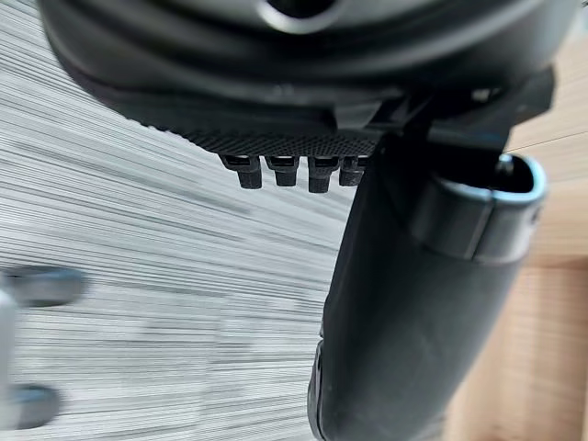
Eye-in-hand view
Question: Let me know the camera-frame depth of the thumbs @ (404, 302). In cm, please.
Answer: Estimated at 5.2 cm.

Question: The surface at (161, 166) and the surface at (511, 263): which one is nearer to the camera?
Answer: the surface at (511, 263)

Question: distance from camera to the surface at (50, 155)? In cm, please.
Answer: Approximately 46.8 cm.

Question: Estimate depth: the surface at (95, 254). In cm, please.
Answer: About 51.2 cm from the camera.

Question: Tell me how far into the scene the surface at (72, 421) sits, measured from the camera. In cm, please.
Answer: The depth is 48.3 cm.

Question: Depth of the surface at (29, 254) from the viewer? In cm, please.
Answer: I'd estimate 45.0 cm.

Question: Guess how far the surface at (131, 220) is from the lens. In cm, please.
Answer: I'd say 55.3 cm.

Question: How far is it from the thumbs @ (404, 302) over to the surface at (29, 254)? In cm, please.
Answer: Straight line: 62.2 cm.

